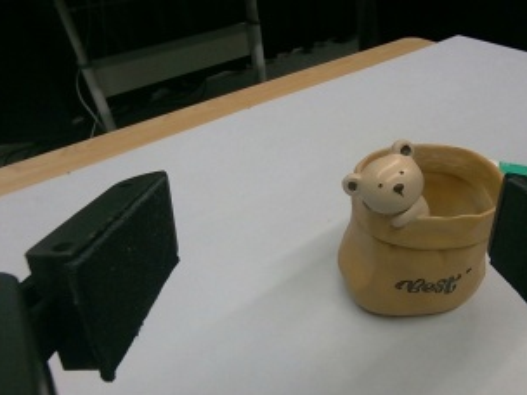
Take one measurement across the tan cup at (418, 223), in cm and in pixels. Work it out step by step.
Physical size ≈ 9.9 cm
Edges: (402, 314), (433, 145)
Apparent size = √((433 - 402)² + (314 - 145)²) = 172 px
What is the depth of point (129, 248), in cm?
7.6
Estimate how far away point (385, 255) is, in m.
0.190
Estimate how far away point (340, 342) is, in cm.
21.2
